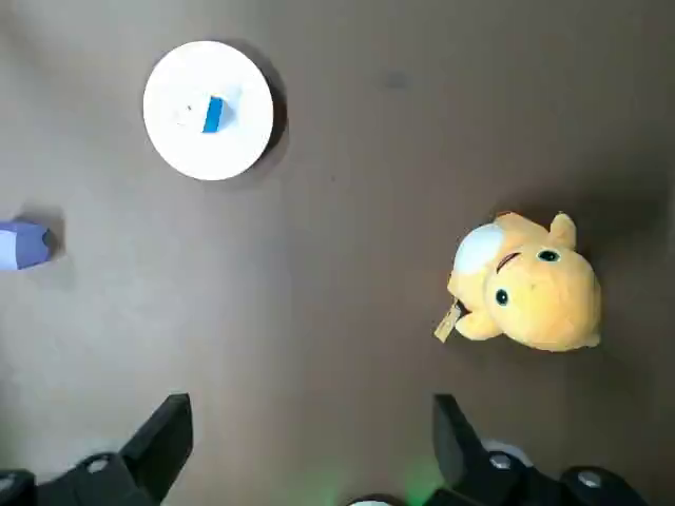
Find the depth of the spot at (583, 31). Use cm.
Answer: Approx. 52.5 cm
What's the spatial distance between the spot at (355, 65) and the spot at (130, 299), in cm?
Answer: Approx. 49.2 cm
Estimate the camera's range to the spot at (355, 65). Use cm.
Answer: Approx. 55.2 cm
For this image, is the camera closer to the spot at (299, 426) or not, when compared with the spot at (512, 112)? Yes or no?
Answer: No
Measure the straight-line distance from the spot at (299, 426) to the spot at (583, 31). Use cm.
Answer: Approx. 70.7 cm
Who's farther from the camera here, the spot at (644, 181) or the spot at (130, 299)?
Answer: The spot at (130, 299)
Is the spot at (364, 119) at less than 80 cm from the camera? Yes or no?
Answer: Yes
